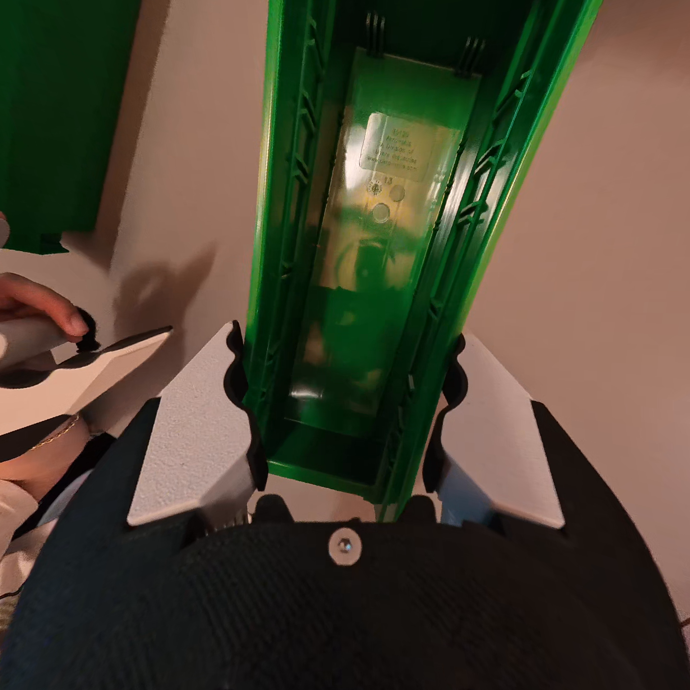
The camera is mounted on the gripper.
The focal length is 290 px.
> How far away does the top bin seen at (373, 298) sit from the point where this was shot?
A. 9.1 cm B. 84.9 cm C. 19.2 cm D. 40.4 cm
C
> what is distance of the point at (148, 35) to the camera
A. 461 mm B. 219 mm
B
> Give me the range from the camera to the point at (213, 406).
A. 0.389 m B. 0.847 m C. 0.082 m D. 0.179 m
C
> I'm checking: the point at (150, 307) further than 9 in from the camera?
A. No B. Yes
B
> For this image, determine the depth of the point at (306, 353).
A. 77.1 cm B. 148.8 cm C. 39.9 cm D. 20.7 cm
D
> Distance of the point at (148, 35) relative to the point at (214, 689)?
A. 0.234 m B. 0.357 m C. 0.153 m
B
